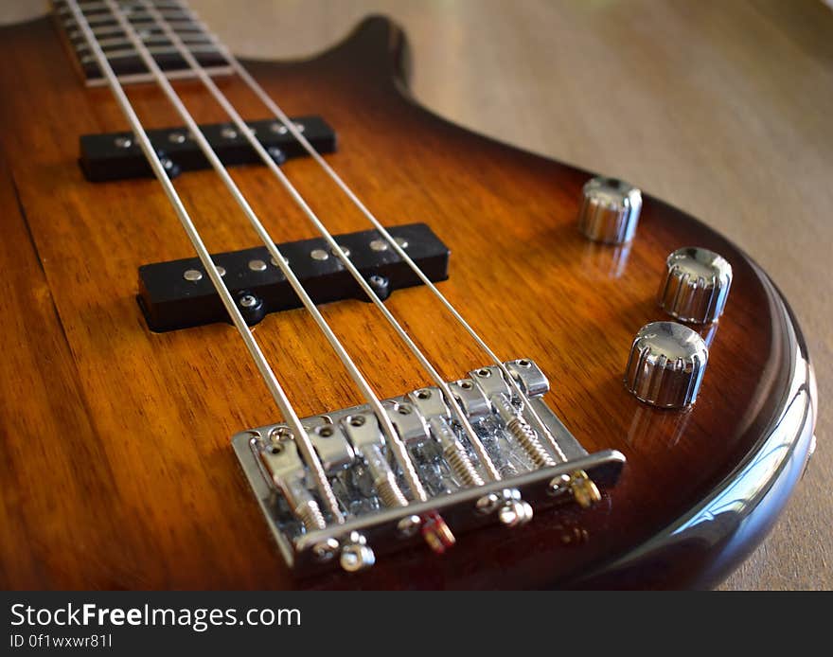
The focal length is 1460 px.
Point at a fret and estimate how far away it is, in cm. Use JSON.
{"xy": [146, 40], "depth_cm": 59.8}
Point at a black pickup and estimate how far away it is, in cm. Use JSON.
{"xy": [271, 286], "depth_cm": 42.2}
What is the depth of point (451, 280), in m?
0.448
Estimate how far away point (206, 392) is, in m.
0.391
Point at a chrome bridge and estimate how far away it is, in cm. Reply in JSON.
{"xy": [434, 461], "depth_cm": 36.5}
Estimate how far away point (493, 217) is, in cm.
48.9
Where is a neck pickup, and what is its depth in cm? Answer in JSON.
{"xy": [188, 152], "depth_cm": 50.3}
